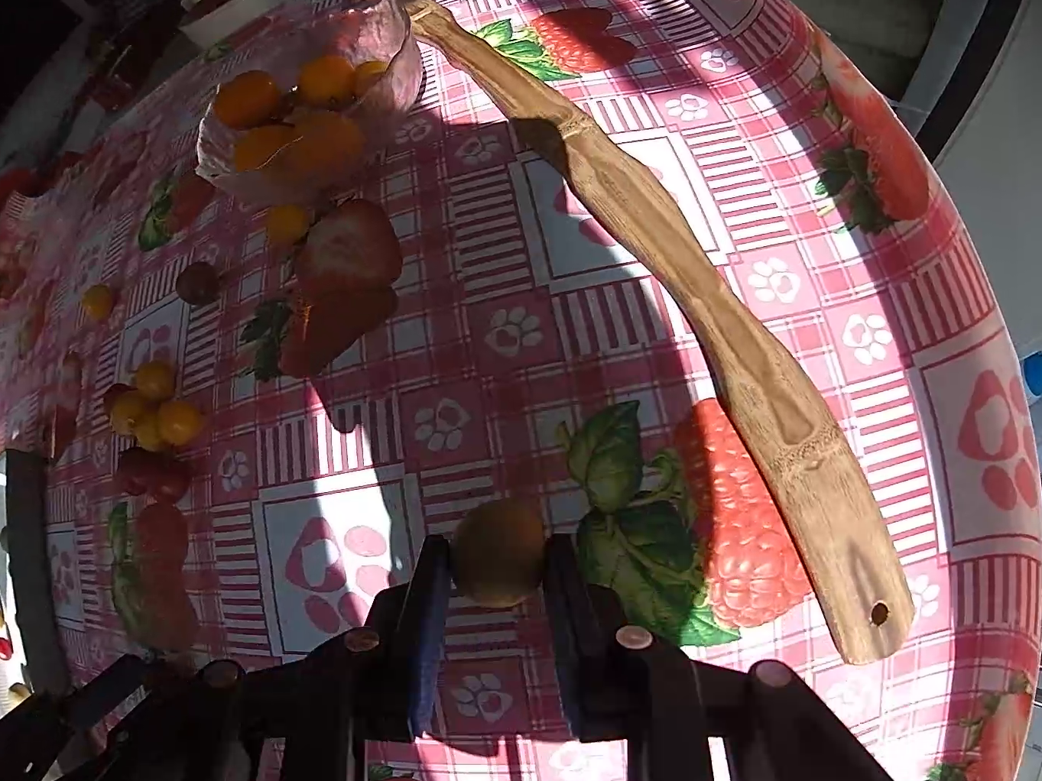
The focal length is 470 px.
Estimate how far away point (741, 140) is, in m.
0.149
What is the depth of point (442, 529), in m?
0.154
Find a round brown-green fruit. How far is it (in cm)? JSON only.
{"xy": [498, 539], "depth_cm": 11.1}
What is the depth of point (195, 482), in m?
0.185
